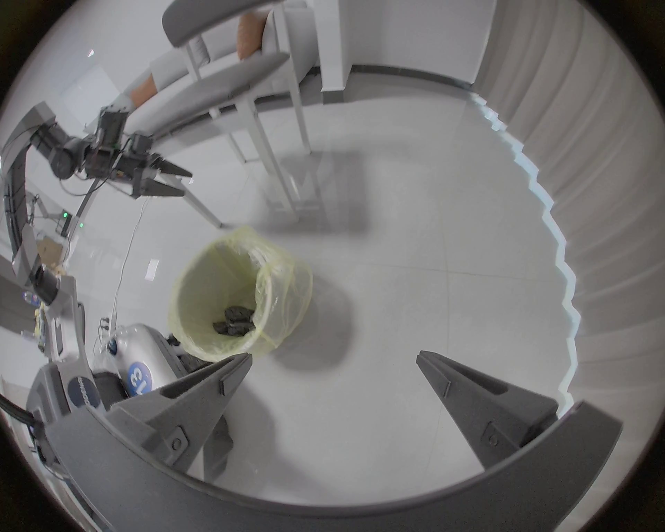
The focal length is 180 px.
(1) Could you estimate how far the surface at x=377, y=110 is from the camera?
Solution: About 0.824m from the camera.
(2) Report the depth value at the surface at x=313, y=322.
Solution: Depth: 0.498m.
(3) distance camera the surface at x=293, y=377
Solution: 0.452m or so.
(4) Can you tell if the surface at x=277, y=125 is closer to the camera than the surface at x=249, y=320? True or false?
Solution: False.
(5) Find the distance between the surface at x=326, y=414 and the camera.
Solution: Around 0.411m.
